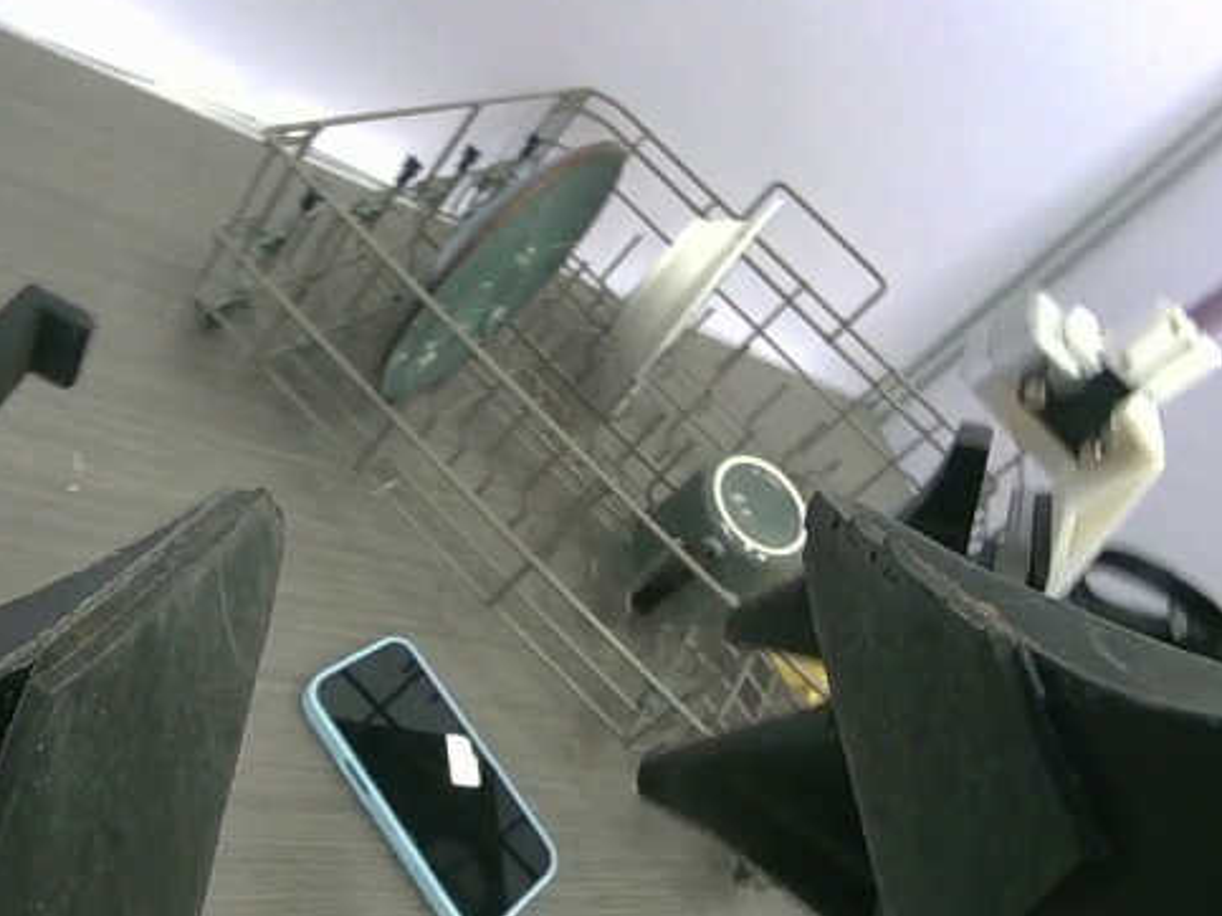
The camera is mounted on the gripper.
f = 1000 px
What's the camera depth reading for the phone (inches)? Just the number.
19.8
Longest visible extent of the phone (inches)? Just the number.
6.0
